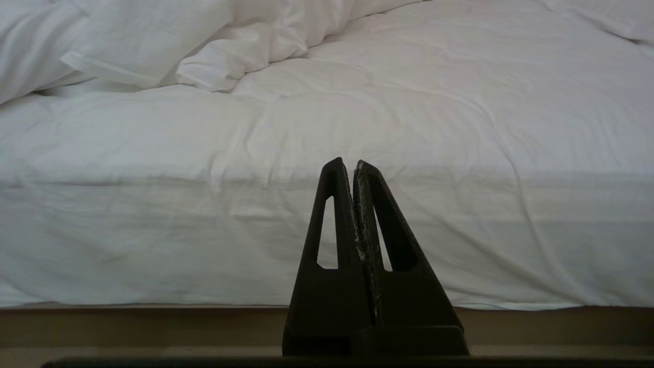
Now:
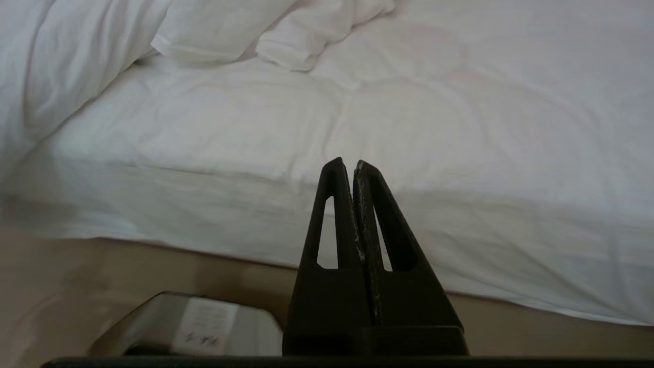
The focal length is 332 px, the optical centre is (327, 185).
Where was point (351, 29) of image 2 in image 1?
[269, 63]
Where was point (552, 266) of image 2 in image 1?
[480, 239]
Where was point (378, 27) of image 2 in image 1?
[293, 63]
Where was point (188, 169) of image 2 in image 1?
[91, 181]
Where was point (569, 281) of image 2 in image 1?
[499, 257]
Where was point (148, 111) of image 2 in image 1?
[48, 126]
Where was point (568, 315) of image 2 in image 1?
[510, 309]
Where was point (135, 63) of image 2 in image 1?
[38, 92]
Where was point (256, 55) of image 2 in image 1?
[177, 81]
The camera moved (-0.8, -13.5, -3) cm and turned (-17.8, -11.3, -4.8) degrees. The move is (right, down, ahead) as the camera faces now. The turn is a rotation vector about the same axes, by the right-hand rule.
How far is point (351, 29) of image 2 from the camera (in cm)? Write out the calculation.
In image 1: (269, 63)
Lens distortion: small
With the camera's turn undone = (269, 63) rotated by (17.8, 11.3, 4.8) degrees = (348, -74)
Disparity in y = -74 - 29 = -103 px
Pixels from centre = -74 - 185 = -259 px
Depth = (focal length · move down - pixels from centre · move ahead) / disparity = (332 · (-13.5) - (-259) · (-3)) / (-103) = (-4482 - 777) / (-103) = -5259 / (-103) = 51.1 cm
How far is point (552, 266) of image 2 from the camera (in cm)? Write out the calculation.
In image 1: (480, 239)
Lens distortion: small
With the camera's turn undone = (480, 239) rotated by (17.8, 11.3, 4.8) degrees = (566, 152)
Disparity in y = 152 - 266 = -114 px
Pixels from centre = 152 - 185 = -33 px
Depth = (focal length · move down - pixels from centre · move ahead) / disparity = (332 · (-13.5) - (-33) · (-3)) / (-114) = (-4482 - 99) / (-114) = -4581 / (-114) = 40.2 cm
